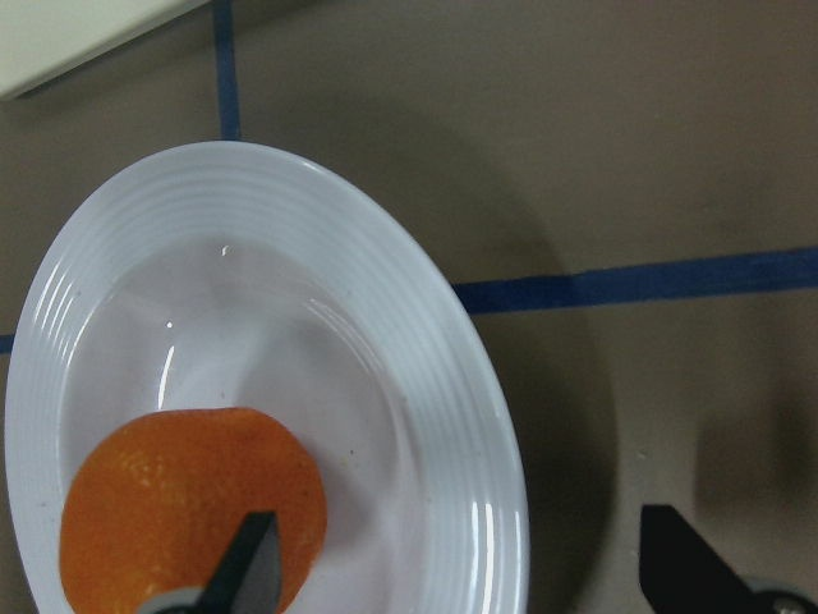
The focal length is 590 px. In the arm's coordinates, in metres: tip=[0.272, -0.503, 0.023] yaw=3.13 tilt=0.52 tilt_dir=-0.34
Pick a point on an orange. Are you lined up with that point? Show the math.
Orange: pixel (157, 504)
Spot straight below the gripper: (455, 521)
Error right in the image ≈ -0.066 m
Error up in the image ≈ 0.007 m
Image right, in the arm's axes = (cos(yaw), sin(yaw)) = (cos(3.13), sin(3.13)) = (-1.000, 0.012)
Image up, in the arm's axes = (-sin(yaw), cos(yaw)) = (-0.012, -1.000)
Move = error right · image right + error up · image up = -0.066 · (-1.000, 0.012) + 0.007 · (-0.012, -1.000) = (0.066, -0.008) m
New position = tip + move = (0.272, -0.503) + (0.066, -0.008) = (0.338, -0.511) m
Length of the move = √(0.066² + (-0.008)²) = 0.066 m
Lined up (within 0.02 m)? 0.066 ≥ 0.02, so no
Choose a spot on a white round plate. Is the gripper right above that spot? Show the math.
White round plate: pixel (225, 274)
Spot straight below the gripper: (455, 521)
Error right in the image ≈ -0.085 m
Error up in the image ≈ 0.072 m
Image right, in the arm's axes = (cos(yaw), sin(yaw)) = (cos(3.13), sin(3.13)) = (-1.000, 0.012)
Image up, in the arm's axes = (-sin(yaw), cos(yaw)) = (-0.012, -1.000)
Move = error right · image right + error up · image up = -0.085 · (-1.000, 0.012) + 0.072 · (-0.012, -1.000) = (0.084, -0.073) m
New position = tip + move = (0.272, -0.503) + (0.084, -0.073) = (0.356, -0.576) m
Length of the move = √(0.084² + (-0.073)²) = 0.111 m
Lined up (within 0.02 m)? 0.111 ≥ 0.02, so no
